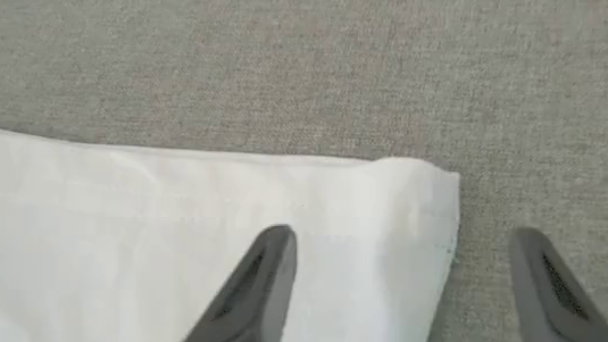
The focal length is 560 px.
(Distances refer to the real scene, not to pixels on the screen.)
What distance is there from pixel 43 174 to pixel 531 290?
0.16m

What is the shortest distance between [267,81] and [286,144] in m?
0.03

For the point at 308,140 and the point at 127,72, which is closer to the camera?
the point at 308,140

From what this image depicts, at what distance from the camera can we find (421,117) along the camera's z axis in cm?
16.2

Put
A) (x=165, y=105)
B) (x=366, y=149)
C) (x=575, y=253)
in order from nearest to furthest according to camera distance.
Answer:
(x=575, y=253) < (x=366, y=149) < (x=165, y=105)

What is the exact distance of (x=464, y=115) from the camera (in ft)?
0.52

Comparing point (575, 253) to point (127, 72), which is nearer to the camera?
point (575, 253)

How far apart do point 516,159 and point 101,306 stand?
0.392 ft

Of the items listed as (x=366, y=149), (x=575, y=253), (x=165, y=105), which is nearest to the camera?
(x=575, y=253)

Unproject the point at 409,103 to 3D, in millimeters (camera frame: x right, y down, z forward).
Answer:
(31, -20, 166)

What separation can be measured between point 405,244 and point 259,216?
4.2cm

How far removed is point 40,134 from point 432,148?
13.5 cm

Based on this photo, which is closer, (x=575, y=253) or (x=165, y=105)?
(x=575, y=253)

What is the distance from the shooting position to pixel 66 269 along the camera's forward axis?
171mm

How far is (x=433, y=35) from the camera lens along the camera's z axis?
0.18 meters

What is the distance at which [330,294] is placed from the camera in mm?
141

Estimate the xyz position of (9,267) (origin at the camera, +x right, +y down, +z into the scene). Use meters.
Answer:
(-0.084, 0.028, 0.178)

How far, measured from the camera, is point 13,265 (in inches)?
7.00

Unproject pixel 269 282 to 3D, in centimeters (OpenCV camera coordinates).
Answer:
(-0.5, 1.8, 9.4)

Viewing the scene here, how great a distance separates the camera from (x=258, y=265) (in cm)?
9.9

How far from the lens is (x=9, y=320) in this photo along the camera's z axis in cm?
17.0

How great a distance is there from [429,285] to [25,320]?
0.368 feet

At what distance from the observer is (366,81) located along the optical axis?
0.17 m
